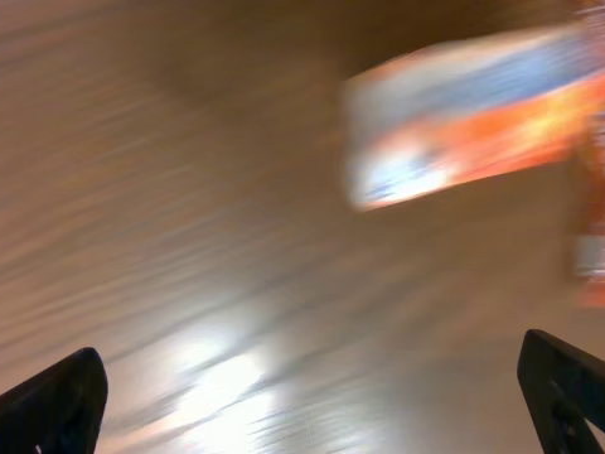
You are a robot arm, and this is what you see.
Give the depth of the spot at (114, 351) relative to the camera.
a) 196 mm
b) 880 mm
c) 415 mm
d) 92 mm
a
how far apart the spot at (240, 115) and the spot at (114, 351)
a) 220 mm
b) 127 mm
b
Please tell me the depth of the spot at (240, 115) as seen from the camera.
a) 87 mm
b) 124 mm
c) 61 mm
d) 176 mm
d
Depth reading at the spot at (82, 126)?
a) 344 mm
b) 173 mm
b
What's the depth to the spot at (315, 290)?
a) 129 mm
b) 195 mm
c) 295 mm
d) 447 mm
b
